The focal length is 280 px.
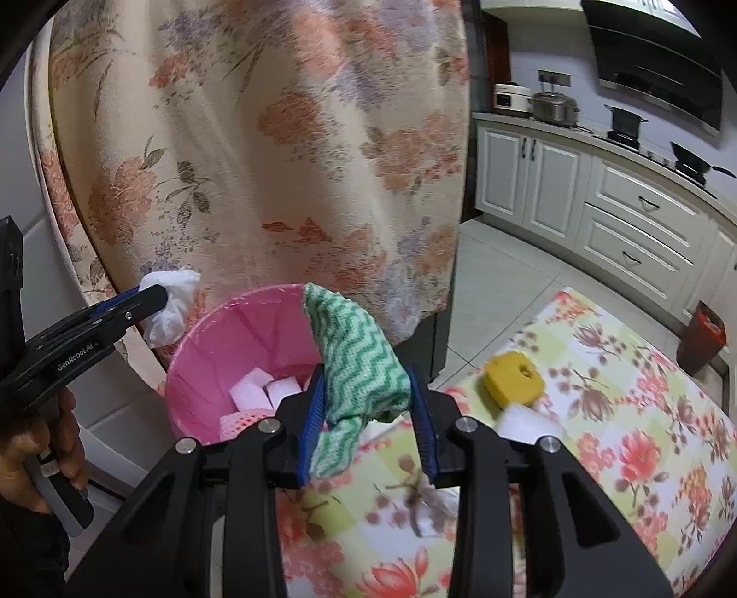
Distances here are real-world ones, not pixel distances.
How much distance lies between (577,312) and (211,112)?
0.575 m

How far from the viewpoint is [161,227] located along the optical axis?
256 millimetres

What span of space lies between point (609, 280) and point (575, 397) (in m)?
1.471

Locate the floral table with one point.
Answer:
[646, 436]

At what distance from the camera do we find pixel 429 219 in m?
0.513

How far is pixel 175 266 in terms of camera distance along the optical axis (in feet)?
0.941

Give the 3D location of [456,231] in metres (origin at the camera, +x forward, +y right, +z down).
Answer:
(0.574, 0.192, -0.152)

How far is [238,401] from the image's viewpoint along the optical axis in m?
0.368

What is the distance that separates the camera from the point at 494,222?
5.835 ft

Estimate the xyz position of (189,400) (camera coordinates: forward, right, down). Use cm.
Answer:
(27.5, -21.1, 11.6)

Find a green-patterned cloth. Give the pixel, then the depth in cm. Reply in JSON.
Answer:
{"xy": [359, 364], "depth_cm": 10.8}

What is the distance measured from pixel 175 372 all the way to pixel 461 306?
119.7cm

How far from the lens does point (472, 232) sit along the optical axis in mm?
1769

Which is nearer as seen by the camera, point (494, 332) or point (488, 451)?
point (488, 451)

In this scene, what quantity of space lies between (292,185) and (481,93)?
6.664 ft

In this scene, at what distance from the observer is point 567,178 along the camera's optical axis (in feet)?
3.738

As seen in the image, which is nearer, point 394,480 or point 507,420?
point 507,420

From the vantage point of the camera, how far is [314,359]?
0.445 metres

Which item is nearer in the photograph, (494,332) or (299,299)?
(299,299)
